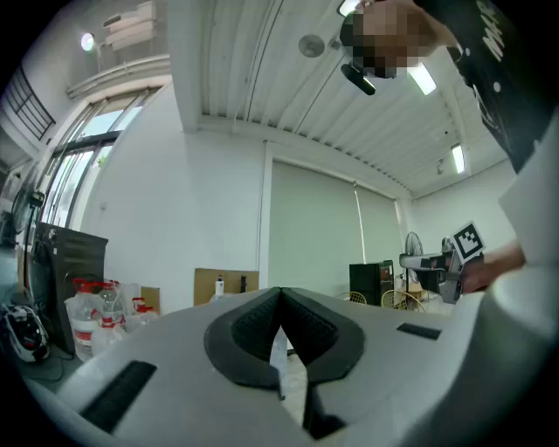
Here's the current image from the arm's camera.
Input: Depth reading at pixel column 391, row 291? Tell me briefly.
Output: 111.8 centimetres or so.
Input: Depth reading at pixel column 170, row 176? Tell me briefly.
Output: 115.7 centimetres or so.
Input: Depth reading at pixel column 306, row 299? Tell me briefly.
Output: 8.5 centimetres or so.
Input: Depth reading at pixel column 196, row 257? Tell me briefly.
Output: 110.0 centimetres or so.
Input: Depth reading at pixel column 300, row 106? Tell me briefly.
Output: 134.9 centimetres or so.
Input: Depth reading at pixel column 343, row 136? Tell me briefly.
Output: 173.8 centimetres or so.
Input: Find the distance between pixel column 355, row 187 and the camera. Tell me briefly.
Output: 240.8 centimetres or so.
